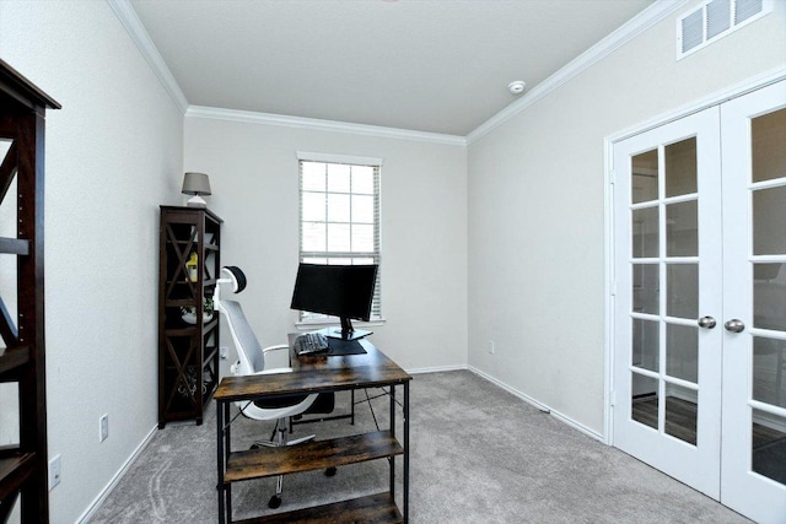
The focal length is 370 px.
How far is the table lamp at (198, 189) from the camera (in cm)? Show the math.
Edge pixels: (196, 172), (197, 207)
Real size: about 30.8 cm
Apparent size = sqrt((197 - 196)^2 + (207 - 172)^2) = 35 px
Depth = focal length * real size / apparent size = 370 * 30.8 / 35 = 325.6 cm
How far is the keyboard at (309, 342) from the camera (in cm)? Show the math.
Edge pixels: (294, 346), (328, 341)
Real size: about 21.6 cm
Apparent size = sqrt((328 - 294)^2 + (346 - 341)^2) = 34 px
Depth = focal length * real size / apparent size = 370 * 21.6 / 34 = 235.1 cm
